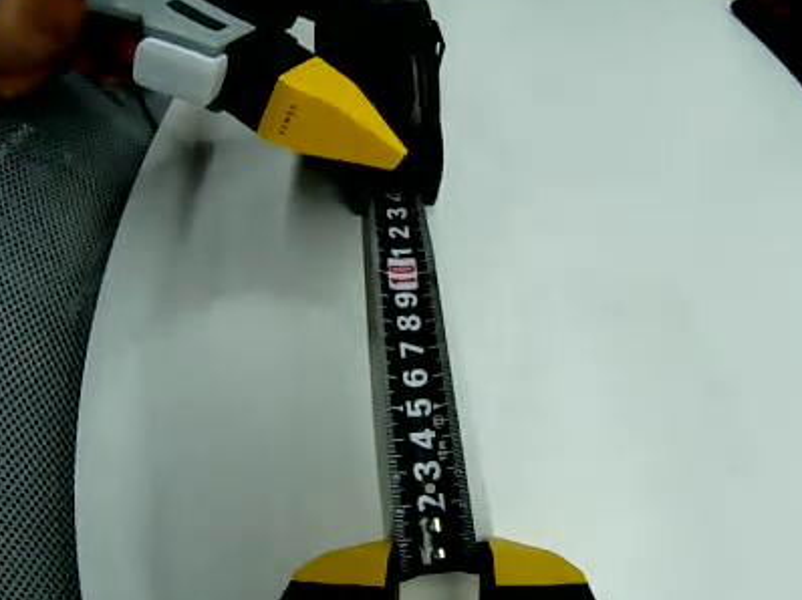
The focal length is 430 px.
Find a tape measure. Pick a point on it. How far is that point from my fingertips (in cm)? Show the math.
Where the fingertips would meet: at (452, 523), depth ≈ 12.5 cm
Tape measure: at (432, 526), depth ≈ 10.7 cm
Forward = object depth − fingertip depth = 10.7 − 12.5 = -1.8 cm
Right of the fingertips ≈ -0.6 cm
Down from the fingertips ≈ -0.8 cm
Total distance = √(forward² + right² + down²) = √((-1.8)² + (-0.6)² + (-0.8)²) = 2.1 cm
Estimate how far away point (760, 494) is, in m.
0.125
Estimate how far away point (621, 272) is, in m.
0.164
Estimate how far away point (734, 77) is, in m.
0.243
